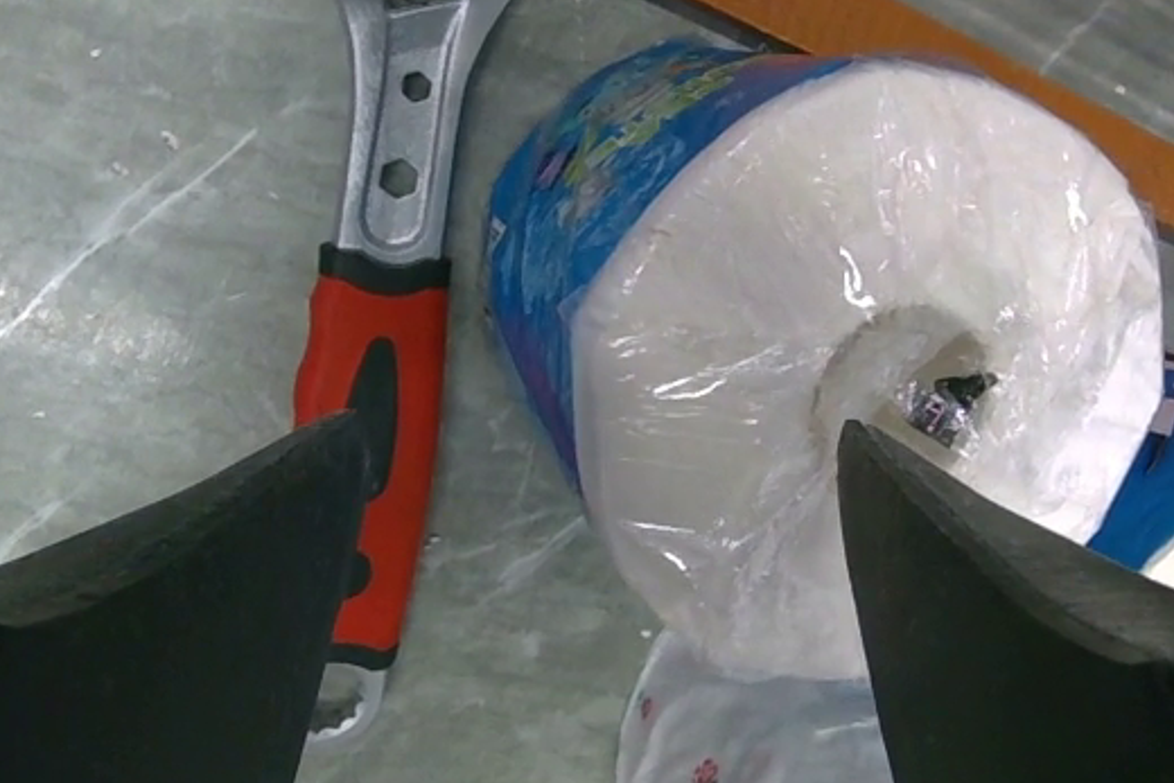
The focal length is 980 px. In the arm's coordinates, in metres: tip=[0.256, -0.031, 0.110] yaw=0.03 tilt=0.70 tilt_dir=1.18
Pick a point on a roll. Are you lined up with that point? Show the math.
Roll: at (818, 244)
Spot straight below the gripper: (598, 438)
Gap right in the image ≈ 0.034 m
Gap up in the image ≈ 0.029 m
Image right, in the arm's axes = (cos(yaw), sin(yaw)) = (cos(0.03), sin(0.03)) = (1.000, 0.030)
Image up, in the arm's axes = (-sin(yaw), cos(yaw)) = (-0.030, 1.000)
Move = gap right × image right + gap up × image up = 0.034 × (1.000, 0.030) + 0.029 × (-0.030, 1.000) = (0.033, 0.030) m
Target = tip + move = (0.256, -0.031) + (0.033, 0.030) = (0.289, -0.001) m
Length of the move = √(0.033² + 0.030²) = 0.045 m
Lined up (within 0.02 m)? 0.045 ≥ 0.02, so no
